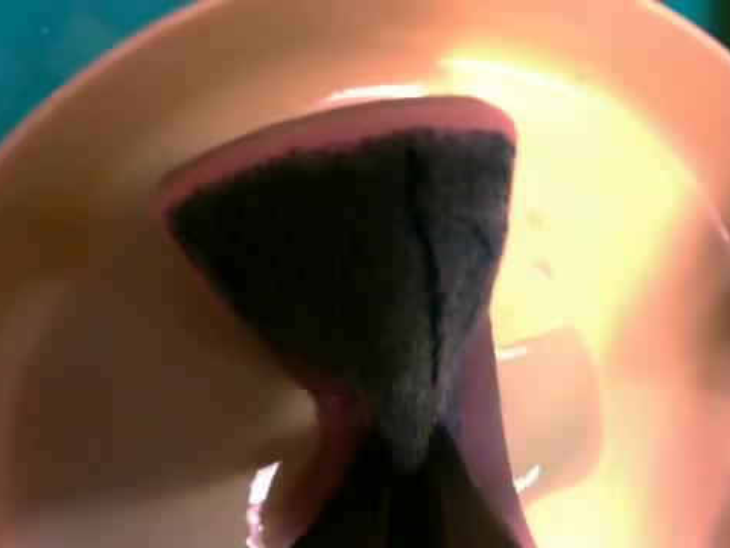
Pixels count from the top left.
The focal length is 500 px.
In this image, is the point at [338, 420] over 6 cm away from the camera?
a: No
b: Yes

b

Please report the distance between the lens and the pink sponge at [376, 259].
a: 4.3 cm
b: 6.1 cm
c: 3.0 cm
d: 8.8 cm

d

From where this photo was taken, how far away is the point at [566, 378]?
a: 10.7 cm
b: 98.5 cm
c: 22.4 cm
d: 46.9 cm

a

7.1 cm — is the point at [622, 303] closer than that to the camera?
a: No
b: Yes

a

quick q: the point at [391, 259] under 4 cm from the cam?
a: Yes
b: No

b

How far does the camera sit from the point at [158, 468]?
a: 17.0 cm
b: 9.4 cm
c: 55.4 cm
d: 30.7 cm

b

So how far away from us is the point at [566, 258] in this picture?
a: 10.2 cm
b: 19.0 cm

a

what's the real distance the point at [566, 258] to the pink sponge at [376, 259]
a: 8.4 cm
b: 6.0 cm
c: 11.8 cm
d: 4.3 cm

d

